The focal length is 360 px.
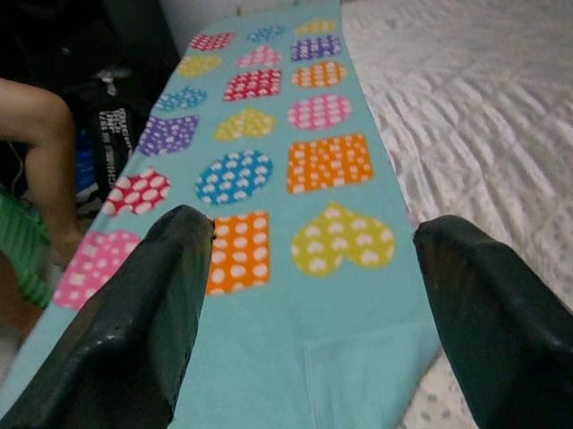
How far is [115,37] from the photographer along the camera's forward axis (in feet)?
3.377

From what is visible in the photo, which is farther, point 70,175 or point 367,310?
point 70,175

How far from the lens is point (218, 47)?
1093mm

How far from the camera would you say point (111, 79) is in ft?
3.686

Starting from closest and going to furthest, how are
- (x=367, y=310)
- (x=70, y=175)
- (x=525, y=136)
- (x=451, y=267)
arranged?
(x=451, y=267) → (x=367, y=310) → (x=525, y=136) → (x=70, y=175)

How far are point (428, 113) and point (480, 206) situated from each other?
249 mm

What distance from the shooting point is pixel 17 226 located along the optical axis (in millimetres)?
1048

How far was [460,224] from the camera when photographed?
0.291ft

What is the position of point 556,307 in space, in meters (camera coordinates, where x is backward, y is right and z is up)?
(-0.060, 0.045, -0.016)

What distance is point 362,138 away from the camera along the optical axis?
2.098 feet

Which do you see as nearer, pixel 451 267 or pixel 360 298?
pixel 451 267

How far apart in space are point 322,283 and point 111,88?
41.01 inches

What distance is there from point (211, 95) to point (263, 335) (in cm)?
65.9

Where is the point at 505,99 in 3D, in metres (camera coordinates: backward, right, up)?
(-0.645, 0.389, 0.197)

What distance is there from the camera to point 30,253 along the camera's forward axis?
1.074 m

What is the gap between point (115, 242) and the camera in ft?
1.807

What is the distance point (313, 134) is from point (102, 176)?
2.734 ft

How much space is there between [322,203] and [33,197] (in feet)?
2.799

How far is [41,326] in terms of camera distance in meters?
0.456

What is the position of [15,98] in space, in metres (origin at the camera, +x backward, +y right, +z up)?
(-0.858, -0.644, 0.264)

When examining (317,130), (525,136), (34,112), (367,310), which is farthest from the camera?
(34,112)

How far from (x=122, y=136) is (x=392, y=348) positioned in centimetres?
107.6

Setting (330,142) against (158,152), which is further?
(158,152)
